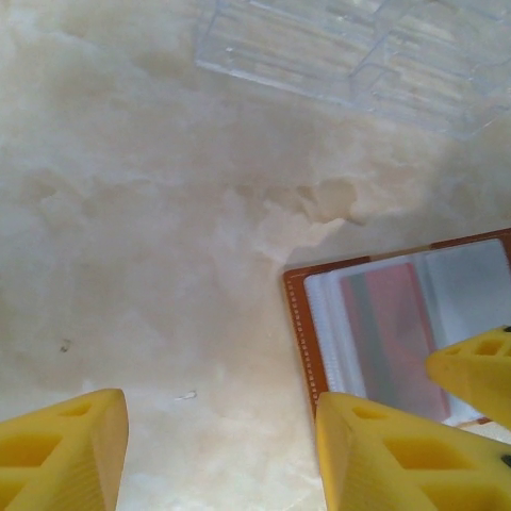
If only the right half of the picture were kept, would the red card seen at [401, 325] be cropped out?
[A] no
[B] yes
A
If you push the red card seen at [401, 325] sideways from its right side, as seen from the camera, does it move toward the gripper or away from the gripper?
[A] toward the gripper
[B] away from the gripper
A
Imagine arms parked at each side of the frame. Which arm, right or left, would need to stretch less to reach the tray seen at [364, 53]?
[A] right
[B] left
A
